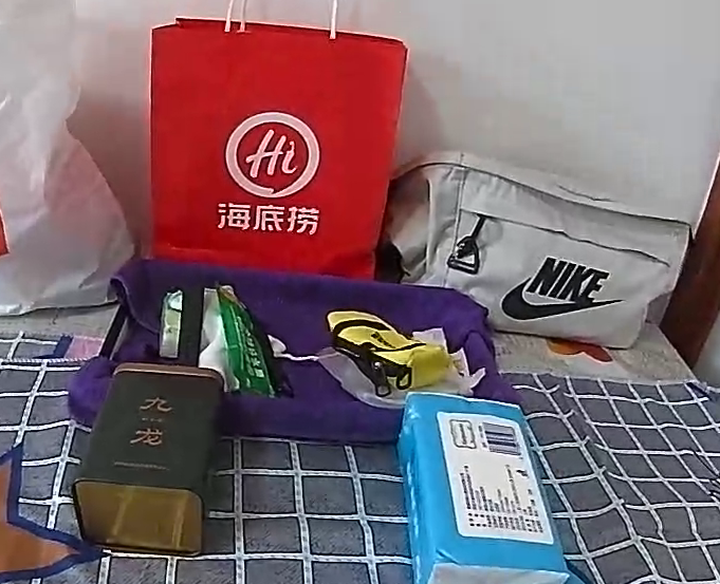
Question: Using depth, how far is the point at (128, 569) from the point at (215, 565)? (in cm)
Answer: 5.5 cm

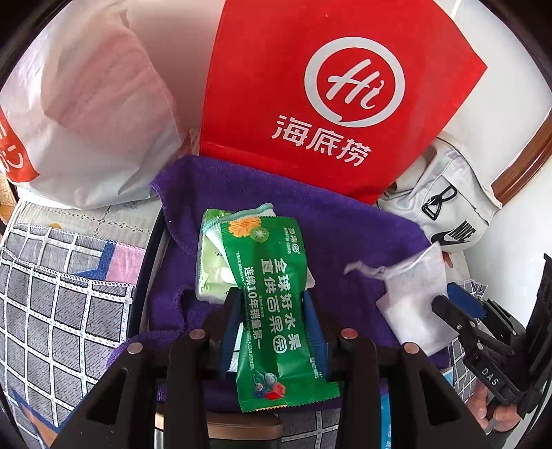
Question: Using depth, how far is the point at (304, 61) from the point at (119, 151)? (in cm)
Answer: 15.4 cm

